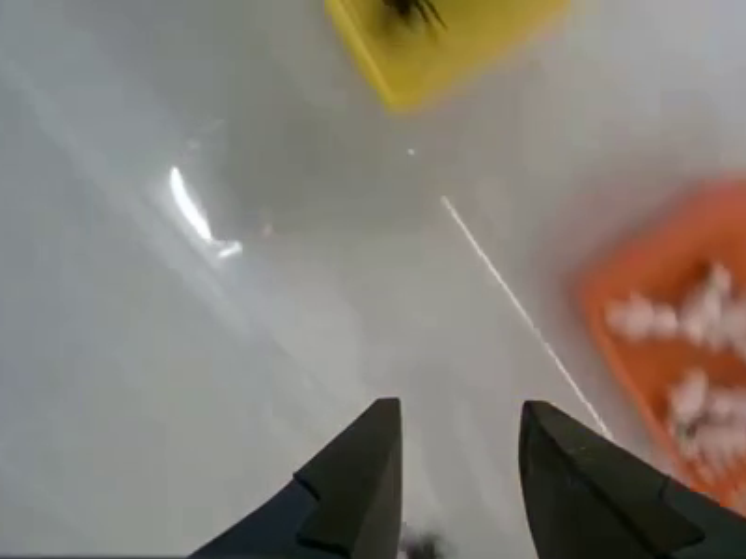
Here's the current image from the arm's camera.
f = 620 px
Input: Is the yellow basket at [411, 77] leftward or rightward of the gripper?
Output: With respect to the fingers, the yellow basket at [411, 77] is located on the left.
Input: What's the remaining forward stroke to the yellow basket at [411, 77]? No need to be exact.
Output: In the gripper's forward direction, the gap from the tips to the yellow basket at [411, 77] measures 0.12 m.
